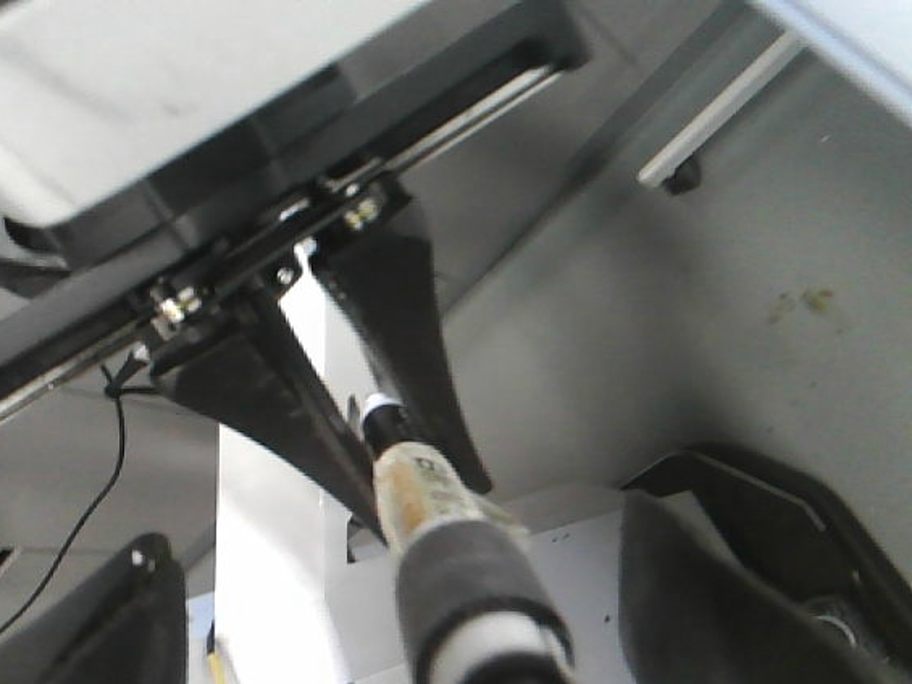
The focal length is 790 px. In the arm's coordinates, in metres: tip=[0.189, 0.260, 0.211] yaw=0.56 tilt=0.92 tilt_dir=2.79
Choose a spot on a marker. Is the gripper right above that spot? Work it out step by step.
Marker: at (476, 612)
Where the gripper would land: (410, 586)
Offset right in the image ≈ 0.015 m
Offset up in the image ≈ -0.004 m
Image right, in the arm's axes = (cos(yaw), sin(yaw)) = (cos(0.56), sin(0.56)) = (0.847, 0.531)
Image up, in the arm's axes = (-sin(yaw), cos(yaw)) = (-0.531, 0.847)
Move = offset right × image right + offset up × image up = 0.015 × (0.847, 0.531) + (-0.004) × (-0.531, 0.847) = (0.015, 0.005) m
Target = tip + move = (0.189, 0.260) + (0.015, 0.005) = (0.204, 0.265) m
Length of the move = √(0.015² + 0.005²) = 0.016 m
Lined up (within 0.02 m)? 0.016 < 0.02, so yes
